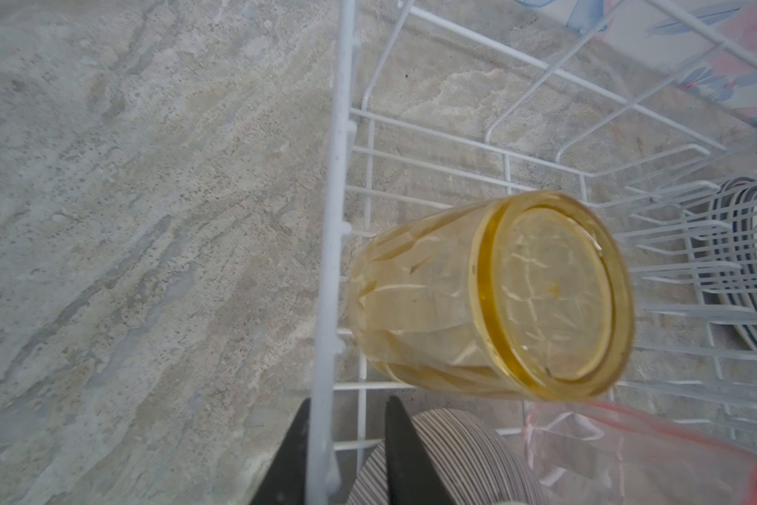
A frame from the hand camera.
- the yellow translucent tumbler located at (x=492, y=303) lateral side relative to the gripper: right
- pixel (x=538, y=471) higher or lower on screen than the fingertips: lower
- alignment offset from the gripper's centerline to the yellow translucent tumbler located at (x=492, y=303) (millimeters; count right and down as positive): 41, -33
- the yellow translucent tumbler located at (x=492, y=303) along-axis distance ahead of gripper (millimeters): 8
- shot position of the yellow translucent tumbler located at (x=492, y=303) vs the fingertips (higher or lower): higher
